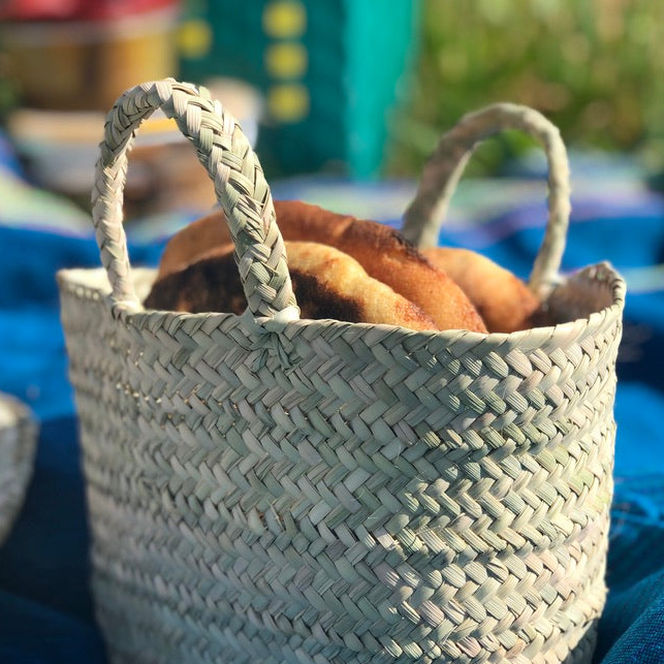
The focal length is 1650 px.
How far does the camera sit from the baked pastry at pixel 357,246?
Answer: 782 mm
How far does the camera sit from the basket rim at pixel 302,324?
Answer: 693 mm
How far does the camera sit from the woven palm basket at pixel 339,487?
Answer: 708 mm
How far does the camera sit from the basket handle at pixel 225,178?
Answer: 684 mm
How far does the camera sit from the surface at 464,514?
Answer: 705 mm
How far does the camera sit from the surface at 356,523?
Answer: 710 mm
